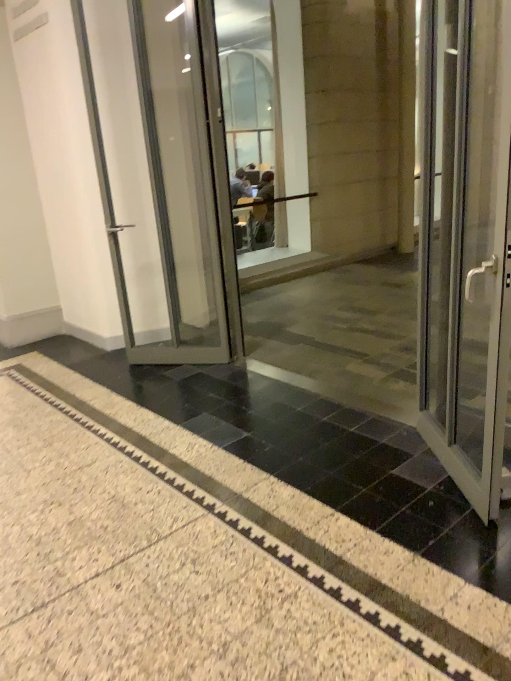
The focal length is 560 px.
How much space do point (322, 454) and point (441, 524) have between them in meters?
0.73

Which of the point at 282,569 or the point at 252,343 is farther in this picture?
the point at 252,343

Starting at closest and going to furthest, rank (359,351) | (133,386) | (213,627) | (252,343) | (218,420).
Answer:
1. (213,627)
2. (218,420)
3. (133,386)
4. (359,351)
5. (252,343)

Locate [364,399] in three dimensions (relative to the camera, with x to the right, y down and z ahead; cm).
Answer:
(67, 40, 342)

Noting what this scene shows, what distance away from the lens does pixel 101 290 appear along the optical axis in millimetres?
4637

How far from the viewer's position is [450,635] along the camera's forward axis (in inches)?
68.7

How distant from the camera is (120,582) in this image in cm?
209

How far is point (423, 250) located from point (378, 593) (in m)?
1.53

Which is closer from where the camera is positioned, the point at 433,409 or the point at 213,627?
the point at 213,627

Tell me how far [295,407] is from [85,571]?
1603mm

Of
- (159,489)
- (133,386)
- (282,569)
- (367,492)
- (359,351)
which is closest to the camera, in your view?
(282,569)

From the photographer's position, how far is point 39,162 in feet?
15.4

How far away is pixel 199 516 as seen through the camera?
8.01 feet

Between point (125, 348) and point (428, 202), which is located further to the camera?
point (125, 348)

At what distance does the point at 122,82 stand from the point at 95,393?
2316mm

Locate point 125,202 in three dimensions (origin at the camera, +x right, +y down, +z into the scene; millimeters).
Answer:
(-1033, -1047, 4492)

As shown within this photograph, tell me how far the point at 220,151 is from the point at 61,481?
7.96 feet

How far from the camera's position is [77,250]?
4762 millimetres

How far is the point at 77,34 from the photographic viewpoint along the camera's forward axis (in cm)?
367

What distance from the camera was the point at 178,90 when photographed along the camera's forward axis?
15.5 ft

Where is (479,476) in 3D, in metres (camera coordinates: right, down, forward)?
(0.93, 0.59, 2.32)

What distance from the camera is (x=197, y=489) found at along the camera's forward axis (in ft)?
8.68

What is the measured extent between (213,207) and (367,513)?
8.26ft
